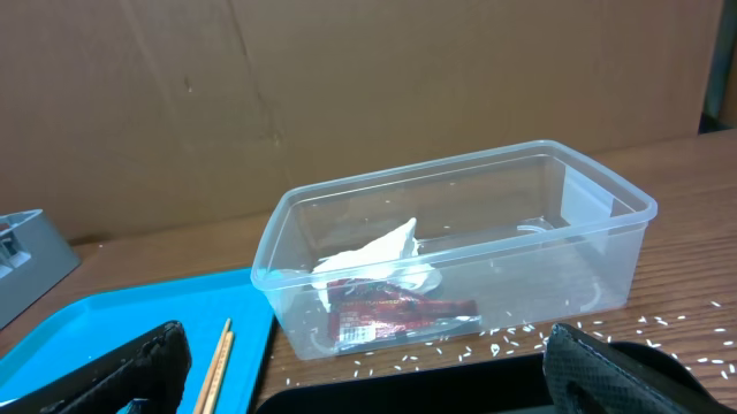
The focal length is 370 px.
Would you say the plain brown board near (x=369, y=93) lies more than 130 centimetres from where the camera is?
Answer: No
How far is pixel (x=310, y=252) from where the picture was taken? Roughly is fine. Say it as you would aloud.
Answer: Forty-six centimetres
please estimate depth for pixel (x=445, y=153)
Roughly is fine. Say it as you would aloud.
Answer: Sixty-one centimetres
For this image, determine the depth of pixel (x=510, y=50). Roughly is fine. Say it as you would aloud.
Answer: Fifty-four centimetres
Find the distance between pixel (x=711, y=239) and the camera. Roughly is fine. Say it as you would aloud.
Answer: Thirty-eight centimetres
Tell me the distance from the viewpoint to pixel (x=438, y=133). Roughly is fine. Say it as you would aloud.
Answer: Sixty centimetres
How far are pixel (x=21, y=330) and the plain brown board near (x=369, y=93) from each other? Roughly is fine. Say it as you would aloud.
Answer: Fifty-seven centimetres
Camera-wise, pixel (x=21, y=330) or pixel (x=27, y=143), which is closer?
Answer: Pixel (x=21, y=330)
